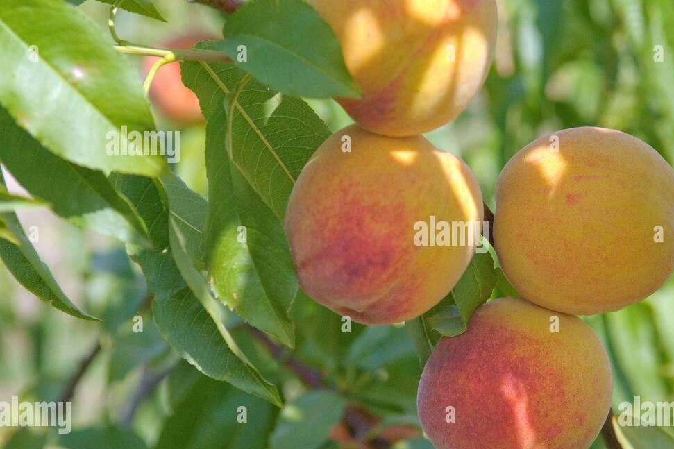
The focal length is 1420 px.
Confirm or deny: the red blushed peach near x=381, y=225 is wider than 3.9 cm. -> Yes
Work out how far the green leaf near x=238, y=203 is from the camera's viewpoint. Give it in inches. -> 20.1 in
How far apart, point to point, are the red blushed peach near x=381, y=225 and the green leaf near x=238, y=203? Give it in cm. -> 5.2 cm
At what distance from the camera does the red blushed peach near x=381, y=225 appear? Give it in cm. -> 51.6 cm
